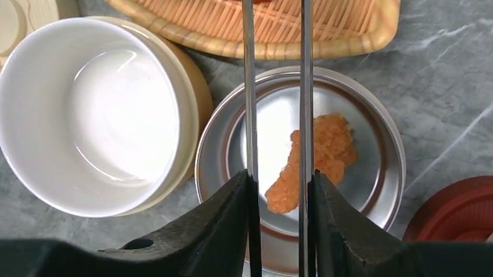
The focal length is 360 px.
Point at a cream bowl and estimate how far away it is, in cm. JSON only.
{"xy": [90, 120], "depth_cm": 23.3}
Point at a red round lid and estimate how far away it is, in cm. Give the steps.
Pixel: (476, 206)
Endpoints: (488, 235), (489, 176)
Apparent size = √((489 − 488)² + (235 − 176)²) = 59 px
True size ≈ 3.7 cm
Depth = focal length × true size ÷ apparent size = 360 × 3.7 ÷ 59 = 22.6 cm
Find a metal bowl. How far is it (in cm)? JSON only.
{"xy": [371, 183], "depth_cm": 22.5}
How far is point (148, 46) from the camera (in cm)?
18.4
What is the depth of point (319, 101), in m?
0.22
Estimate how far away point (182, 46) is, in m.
0.23
